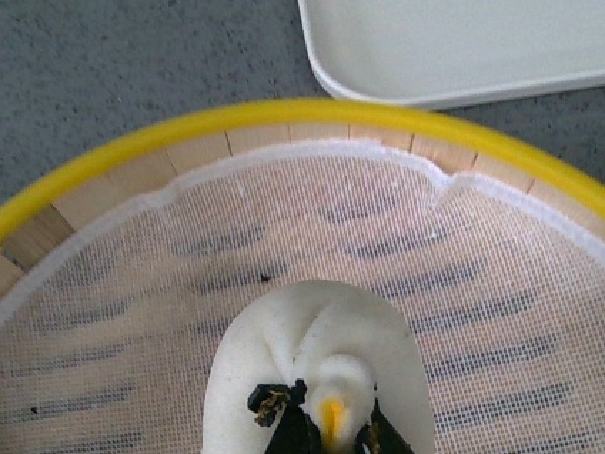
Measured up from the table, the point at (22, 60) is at 0.0in.
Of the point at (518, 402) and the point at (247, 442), the point at (247, 442) is higher.
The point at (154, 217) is 1.5in above the table.
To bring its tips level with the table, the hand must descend 3.3in.
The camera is 7.3in above the table.
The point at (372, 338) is 3.7in above the table.
